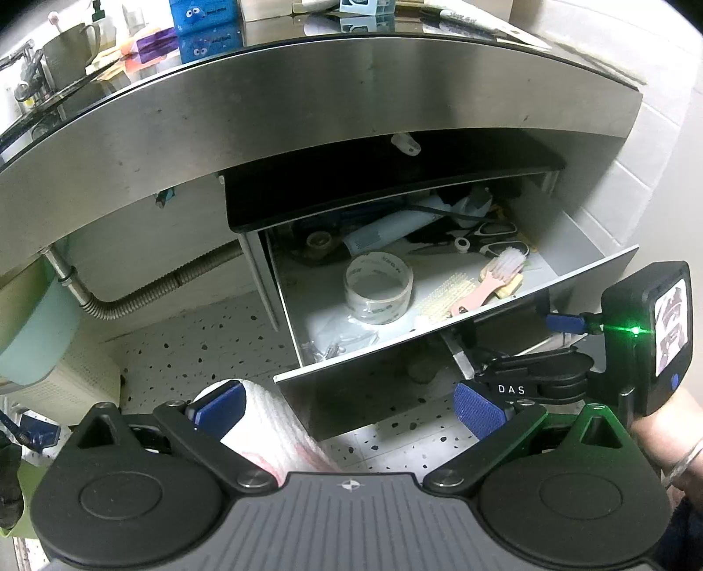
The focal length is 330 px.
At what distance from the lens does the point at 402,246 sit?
0.453 meters

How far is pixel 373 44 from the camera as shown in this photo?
14.0 centimetres

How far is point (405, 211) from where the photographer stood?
42.0 centimetres

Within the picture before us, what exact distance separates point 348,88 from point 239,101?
63 mm

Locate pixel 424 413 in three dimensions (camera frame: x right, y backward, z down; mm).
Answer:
(173, -759, 262)

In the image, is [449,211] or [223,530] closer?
[223,530]

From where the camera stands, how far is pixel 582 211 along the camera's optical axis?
15.40 inches

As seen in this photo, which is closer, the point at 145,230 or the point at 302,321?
the point at 302,321

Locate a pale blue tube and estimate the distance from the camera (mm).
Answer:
[387,229], 418 mm

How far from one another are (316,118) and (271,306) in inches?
10.76

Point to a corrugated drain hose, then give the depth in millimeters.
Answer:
(145,294), 550 millimeters

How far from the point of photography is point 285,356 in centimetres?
87.1

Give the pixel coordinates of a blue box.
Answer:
(204, 17)

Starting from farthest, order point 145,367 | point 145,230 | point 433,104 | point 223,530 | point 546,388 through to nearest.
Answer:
point 145,367
point 145,230
point 546,388
point 433,104
point 223,530

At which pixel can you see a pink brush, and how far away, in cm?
[491,281], 40.2 cm

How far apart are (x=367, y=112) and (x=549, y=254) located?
1.288 feet

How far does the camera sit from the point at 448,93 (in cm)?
18.0

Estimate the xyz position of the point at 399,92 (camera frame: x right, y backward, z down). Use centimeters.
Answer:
(2.8, -17.2, -13.4)

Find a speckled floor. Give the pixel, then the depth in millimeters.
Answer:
(197, 351), 882 millimeters

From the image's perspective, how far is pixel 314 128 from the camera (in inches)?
6.96

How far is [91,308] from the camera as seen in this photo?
0.468 m

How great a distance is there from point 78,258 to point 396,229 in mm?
783

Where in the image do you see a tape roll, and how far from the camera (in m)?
(378,289), 0.384 m
